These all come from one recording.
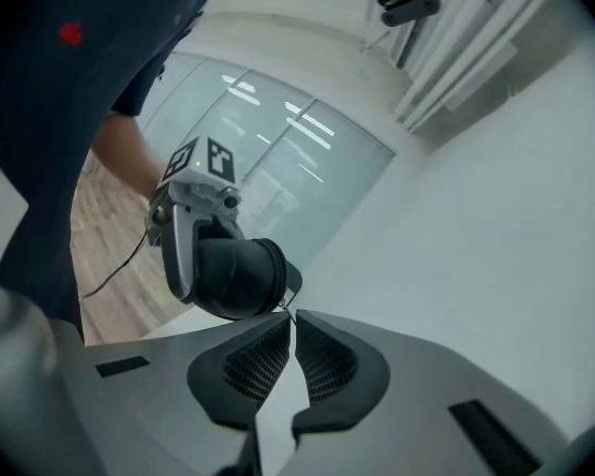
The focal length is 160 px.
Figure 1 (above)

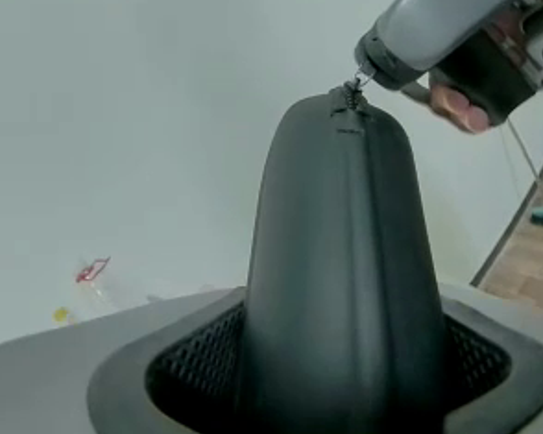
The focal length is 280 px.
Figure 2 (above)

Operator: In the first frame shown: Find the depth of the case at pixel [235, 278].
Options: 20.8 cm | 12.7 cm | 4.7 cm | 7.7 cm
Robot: 12.7 cm
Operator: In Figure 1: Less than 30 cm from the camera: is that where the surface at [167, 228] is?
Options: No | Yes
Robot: Yes
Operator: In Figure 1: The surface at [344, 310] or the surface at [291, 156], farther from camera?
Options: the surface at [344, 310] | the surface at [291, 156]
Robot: the surface at [291, 156]
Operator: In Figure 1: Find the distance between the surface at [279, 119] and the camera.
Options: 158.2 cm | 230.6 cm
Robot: 158.2 cm
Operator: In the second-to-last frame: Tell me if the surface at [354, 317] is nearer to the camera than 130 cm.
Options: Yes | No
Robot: Yes
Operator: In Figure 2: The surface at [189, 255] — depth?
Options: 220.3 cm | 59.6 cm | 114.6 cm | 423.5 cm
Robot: 59.6 cm
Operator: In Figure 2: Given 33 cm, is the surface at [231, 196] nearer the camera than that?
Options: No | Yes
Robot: No
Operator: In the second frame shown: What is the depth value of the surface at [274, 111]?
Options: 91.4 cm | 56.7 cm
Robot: 56.7 cm
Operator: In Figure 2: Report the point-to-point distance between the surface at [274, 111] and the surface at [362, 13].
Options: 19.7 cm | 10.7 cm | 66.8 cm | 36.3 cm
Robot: 36.3 cm
